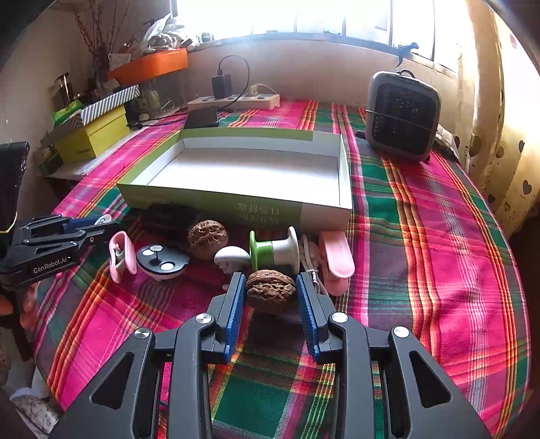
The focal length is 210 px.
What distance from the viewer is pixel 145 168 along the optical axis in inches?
8.90

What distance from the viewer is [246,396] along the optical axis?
0.299ft

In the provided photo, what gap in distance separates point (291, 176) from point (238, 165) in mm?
71

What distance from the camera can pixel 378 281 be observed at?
0.459ft

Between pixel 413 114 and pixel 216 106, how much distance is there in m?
0.45

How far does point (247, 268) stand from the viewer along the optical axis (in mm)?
139

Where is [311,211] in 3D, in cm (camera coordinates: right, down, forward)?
(3.2, -1.1, 15.2)

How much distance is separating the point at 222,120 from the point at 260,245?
0.36 m

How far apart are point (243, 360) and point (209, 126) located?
39.3 cm

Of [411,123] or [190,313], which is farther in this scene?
[411,123]

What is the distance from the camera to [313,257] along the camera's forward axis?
0.471ft

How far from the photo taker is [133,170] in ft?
0.68

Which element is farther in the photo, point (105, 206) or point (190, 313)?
point (105, 206)

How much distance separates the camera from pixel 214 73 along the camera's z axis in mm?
530

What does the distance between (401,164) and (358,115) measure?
0.24 meters

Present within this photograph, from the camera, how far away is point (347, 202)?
0.15m

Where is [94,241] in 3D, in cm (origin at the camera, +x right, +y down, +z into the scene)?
(-16.4, 1.4, 14.5)

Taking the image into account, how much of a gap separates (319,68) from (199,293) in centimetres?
62.4

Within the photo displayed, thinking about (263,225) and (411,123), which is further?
(411,123)

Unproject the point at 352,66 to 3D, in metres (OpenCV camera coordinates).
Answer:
(0.235, -0.450, 0.420)

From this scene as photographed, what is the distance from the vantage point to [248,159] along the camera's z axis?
261 millimetres

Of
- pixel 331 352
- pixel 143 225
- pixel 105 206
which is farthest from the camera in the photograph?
pixel 105 206

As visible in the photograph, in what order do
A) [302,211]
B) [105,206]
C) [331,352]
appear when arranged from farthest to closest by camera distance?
[105,206] → [302,211] → [331,352]
